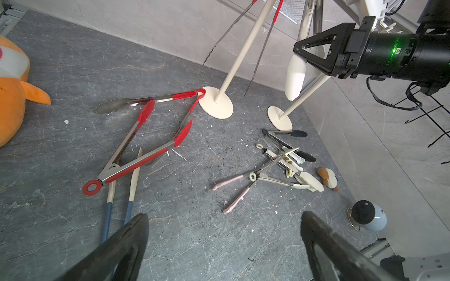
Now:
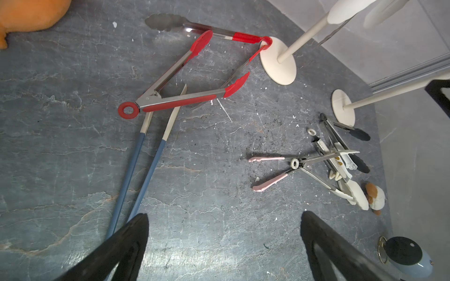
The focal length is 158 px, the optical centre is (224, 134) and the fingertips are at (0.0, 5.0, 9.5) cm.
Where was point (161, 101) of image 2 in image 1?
[121, 169]
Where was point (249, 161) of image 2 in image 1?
[213, 190]
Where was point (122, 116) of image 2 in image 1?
[88, 194]
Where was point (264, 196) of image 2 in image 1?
[236, 214]
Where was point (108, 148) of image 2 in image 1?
[78, 229]
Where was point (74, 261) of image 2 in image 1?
out of view
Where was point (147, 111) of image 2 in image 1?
[109, 182]
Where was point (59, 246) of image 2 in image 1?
out of view
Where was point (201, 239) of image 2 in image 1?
[188, 279]
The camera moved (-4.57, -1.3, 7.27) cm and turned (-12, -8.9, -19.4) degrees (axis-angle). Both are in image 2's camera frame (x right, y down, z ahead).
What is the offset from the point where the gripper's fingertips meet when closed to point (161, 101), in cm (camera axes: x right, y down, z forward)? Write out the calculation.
In image 1: (121, 169)
Lens distortion: small
Corrected for the turn = (121, 169) rotated by (12, 8.9, 19.4) degrees = (153, 105)
Shift in x = 153 − 161 = -8 px, too small to triangulate
Depth ≈ 22.5 cm
Right of the camera ≈ -9.0 cm
Down from the camera ≈ -4.4 cm
Offset = (right, down, depth) − fingertips = (-9.0, -4.4, 22.5) − (0.0, 5.0, 9.5) = (-9.0, -9.4, 13.0) cm
Between the fingers? no
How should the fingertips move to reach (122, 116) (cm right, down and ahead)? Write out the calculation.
In image 1: (88, 194)
Lens distortion: small
Corrected for the turn = (88, 194) rotated by (12, 8.9, 19.4) degrees = (123, 117)
Shift in x = 123 − 122 = 1 px, too small to triangulate
Depth ≈ 20.3 cm
Right of the camera ≈ -13.1 cm
Down from the camera ≈ -2.1 cm
Offset = (right, down, depth) − fingertips = (-13.1, -2.1, 20.3) − (0.0, 5.0, 9.5) = (-13.1, -7.1, 10.8) cm
Between the fingers? no
